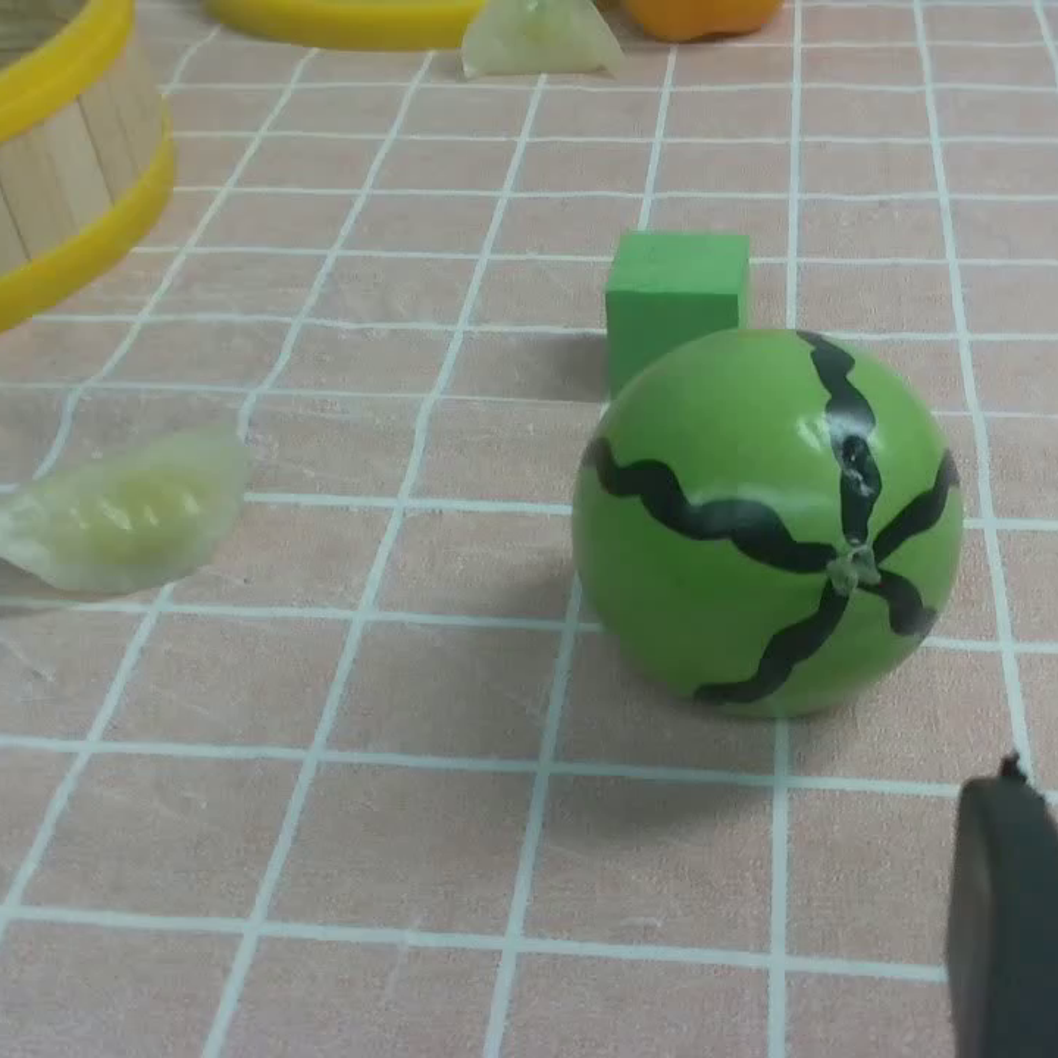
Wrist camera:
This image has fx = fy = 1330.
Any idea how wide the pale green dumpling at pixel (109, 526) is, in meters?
I'd estimate 0.032 m.
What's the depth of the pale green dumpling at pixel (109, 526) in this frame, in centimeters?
Somewhere near 31.4 cm.
